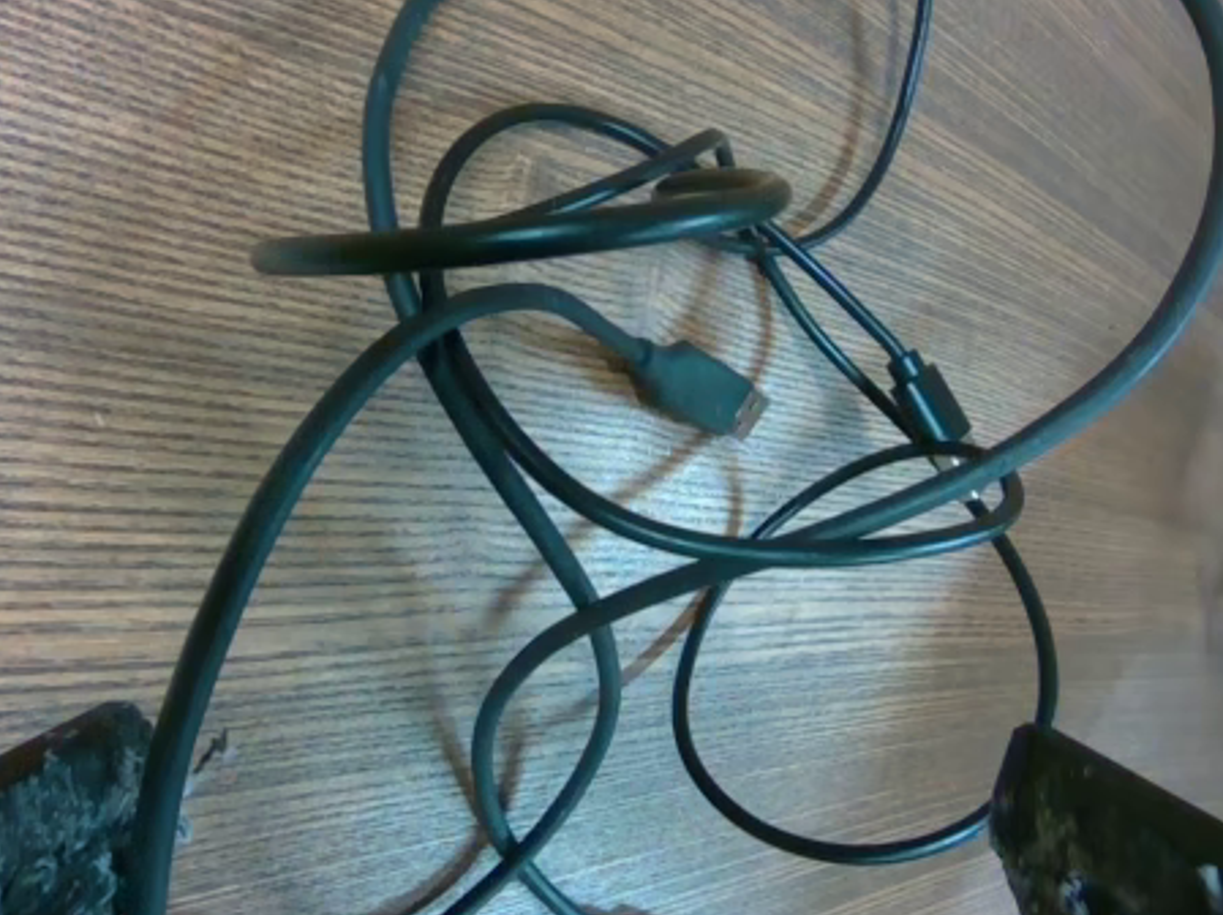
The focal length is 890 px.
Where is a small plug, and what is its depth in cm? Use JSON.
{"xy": [690, 388], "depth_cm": 18.9}
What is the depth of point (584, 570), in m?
0.172
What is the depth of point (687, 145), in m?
0.185
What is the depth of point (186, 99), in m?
0.129
